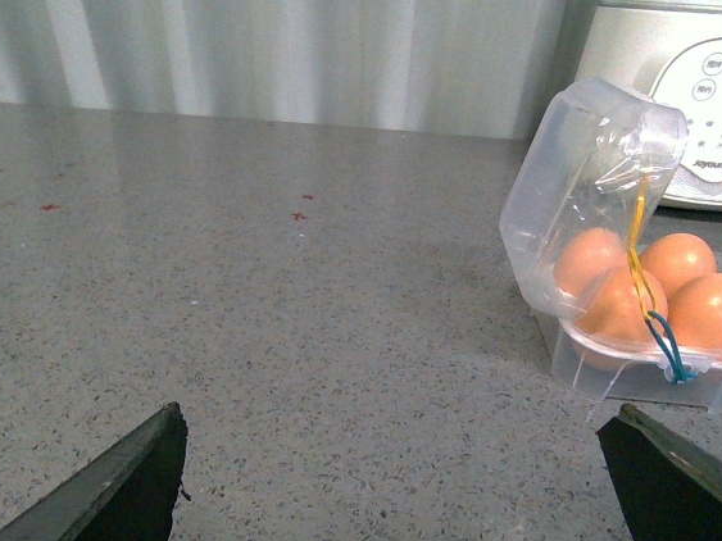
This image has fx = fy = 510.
1. Compared with the jaws, is the egg located at (714, 310) on the left or the right?
right
